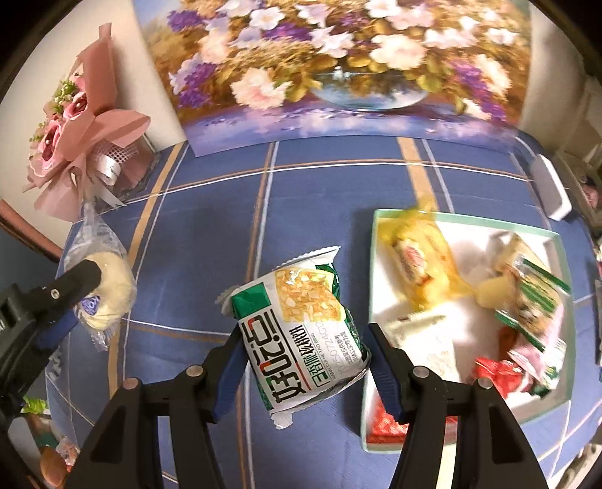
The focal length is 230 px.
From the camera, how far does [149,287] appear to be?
0.895ft

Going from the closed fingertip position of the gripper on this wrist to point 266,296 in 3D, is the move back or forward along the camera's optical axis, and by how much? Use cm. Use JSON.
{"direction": "back", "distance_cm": 2.9}

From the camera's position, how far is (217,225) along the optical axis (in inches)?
11.40

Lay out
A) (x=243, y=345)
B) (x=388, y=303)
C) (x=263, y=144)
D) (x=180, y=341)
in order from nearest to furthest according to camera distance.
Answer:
(x=243, y=345) → (x=388, y=303) → (x=180, y=341) → (x=263, y=144)

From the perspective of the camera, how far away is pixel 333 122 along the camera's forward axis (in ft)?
0.986

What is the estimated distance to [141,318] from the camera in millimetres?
257

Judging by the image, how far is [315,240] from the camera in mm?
257

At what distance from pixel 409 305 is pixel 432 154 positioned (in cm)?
23.7

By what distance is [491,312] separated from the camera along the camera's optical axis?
188mm

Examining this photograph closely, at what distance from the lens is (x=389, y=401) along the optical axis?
0.228 feet

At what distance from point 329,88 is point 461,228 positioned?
10.01 inches

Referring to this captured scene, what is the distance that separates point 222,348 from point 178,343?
20.0 centimetres

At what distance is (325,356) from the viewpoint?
89mm

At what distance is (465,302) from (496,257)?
7.9 centimetres

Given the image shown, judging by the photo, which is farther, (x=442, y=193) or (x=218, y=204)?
(x=218, y=204)

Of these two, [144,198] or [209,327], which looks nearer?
[209,327]

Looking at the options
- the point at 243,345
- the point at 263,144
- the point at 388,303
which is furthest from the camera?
the point at 263,144

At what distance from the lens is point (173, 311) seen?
0.252 meters

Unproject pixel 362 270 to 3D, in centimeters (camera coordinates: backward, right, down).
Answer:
(-23.5, 6.0, 0.6)

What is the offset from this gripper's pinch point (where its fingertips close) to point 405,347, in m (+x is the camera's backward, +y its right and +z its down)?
(-0.040, 0.082, 0.031)

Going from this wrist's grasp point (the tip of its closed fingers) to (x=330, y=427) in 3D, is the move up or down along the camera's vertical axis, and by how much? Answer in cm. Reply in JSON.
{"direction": "down", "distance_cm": 11.9}

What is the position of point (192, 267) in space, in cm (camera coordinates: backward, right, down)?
(-27.2, -14.4, 0.3)

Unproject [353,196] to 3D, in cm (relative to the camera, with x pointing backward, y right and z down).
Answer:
(-27.2, 6.1, -8.4)

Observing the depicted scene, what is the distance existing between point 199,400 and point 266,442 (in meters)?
0.180

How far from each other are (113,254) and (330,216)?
0.223 meters

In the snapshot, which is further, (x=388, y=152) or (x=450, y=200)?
(x=388, y=152)

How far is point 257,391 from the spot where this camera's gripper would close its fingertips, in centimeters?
12.7
